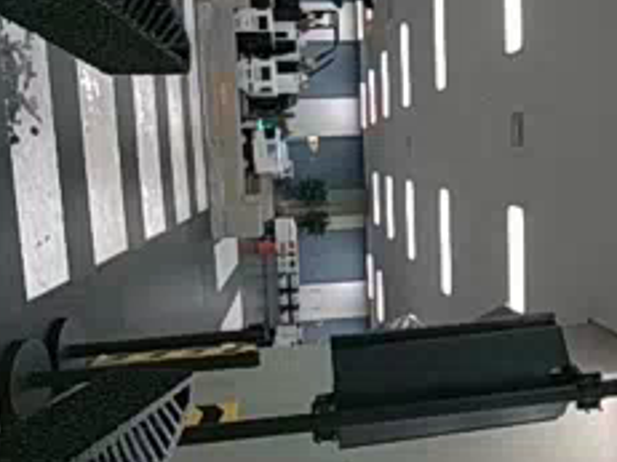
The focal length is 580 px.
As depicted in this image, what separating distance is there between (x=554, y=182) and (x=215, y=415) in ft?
8.222

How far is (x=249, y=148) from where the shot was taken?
940.6 centimetres

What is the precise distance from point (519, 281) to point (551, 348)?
2.757 m

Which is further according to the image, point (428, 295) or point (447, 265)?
point (428, 295)

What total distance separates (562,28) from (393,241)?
7.548m

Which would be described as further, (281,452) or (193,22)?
(193,22)

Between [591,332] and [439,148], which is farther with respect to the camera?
[439,148]

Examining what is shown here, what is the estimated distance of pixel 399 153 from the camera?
31.280 ft

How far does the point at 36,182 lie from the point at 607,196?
2.728m

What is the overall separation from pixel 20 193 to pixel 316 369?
149.4 centimetres

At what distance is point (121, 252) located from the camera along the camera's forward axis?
12.103ft

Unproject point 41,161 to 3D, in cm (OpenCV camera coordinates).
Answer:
(-112.2, -30.0, 268.5)

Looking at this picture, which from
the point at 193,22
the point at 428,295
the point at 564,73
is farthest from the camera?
the point at 428,295

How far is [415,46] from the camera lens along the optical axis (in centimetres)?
778.9

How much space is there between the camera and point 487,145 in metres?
4.932

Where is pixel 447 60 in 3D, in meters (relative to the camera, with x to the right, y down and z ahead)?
(1.541, -1.901, 6.241)

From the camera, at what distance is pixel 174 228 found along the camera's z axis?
5.038 metres

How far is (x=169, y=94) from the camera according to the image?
16.498 ft

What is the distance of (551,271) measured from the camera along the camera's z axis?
3.680 m

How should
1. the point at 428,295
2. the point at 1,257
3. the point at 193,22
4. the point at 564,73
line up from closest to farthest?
the point at 1,257, the point at 564,73, the point at 193,22, the point at 428,295

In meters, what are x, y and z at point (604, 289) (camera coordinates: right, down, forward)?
(1.618, 0.325, 2.965)

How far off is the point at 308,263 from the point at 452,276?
25.204 feet

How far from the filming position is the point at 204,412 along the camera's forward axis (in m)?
2.416
